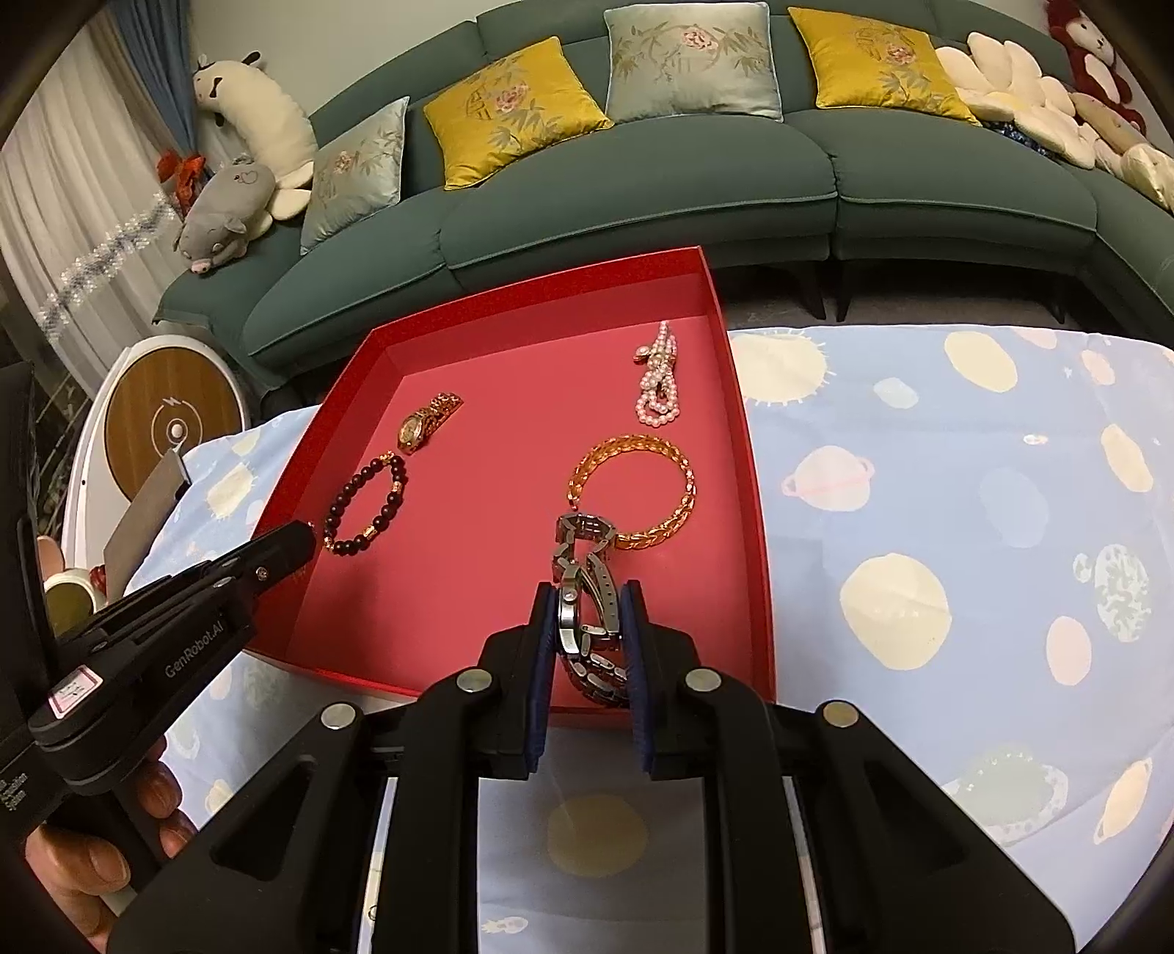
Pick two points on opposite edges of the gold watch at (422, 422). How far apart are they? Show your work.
Physical size ≈ 4.8 cm
Opposite edges: (398, 449), (451, 393)
Size in pixels = √((451 - 398)² + (449 - 393)²) = 77 px
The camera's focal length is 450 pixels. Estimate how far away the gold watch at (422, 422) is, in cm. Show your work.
Distance from the camera = focal length · physical size / size in pixels = 450 · 4.8 / 77 = 28.1 cm
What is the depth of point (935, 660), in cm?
11.5
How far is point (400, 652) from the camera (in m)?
0.18
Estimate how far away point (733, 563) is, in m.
0.17
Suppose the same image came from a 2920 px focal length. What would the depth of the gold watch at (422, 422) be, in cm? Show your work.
Distance from the camera = focal length · physical size / size in pixels = 2920 · 4.8 / 77 = 182.0 cm
